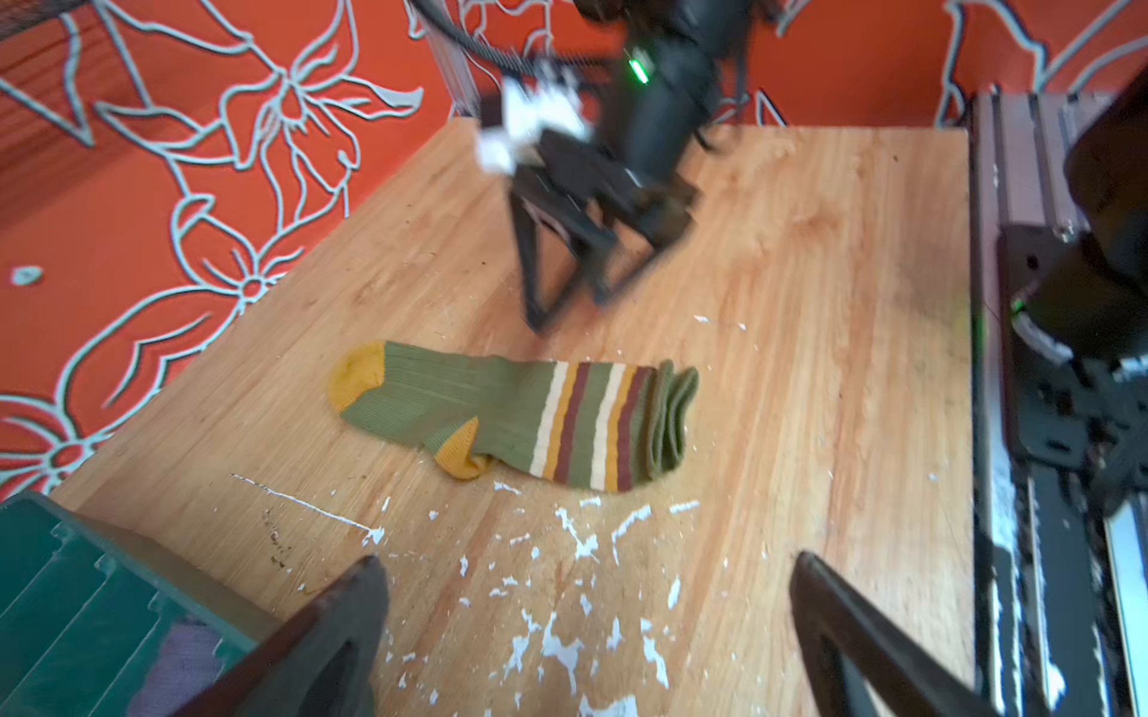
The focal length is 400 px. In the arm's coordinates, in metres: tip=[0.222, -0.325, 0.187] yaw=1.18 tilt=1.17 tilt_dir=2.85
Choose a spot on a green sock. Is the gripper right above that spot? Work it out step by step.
Green sock: at (583, 424)
Where the gripper would land: (648, 649)
Error right in the image ≈ -0.033 m
Error up in the image ≈ 0.132 m
Image right, in the arm's axes = (cos(yaw), sin(yaw)) = (cos(1.18), sin(1.18)) = (0.381, 0.925)
Image up, in the arm's axes = (-sin(yaw), cos(yaw)) = (-0.925, 0.381)
Move = error right × image right + error up × image up = -0.033 × (0.381, 0.925) + 0.132 × (-0.925, 0.381) = (-0.135, 0.020) m
Goal = tip + move = (0.222, -0.325) + (-0.135, 0.020) = (0.087, -0.305) m
Length of the move = √((-0.135)² + 0.020²) = 0.136 m
Lined up (within 0.02 m)? 0.136 ≥ 0.02, so no
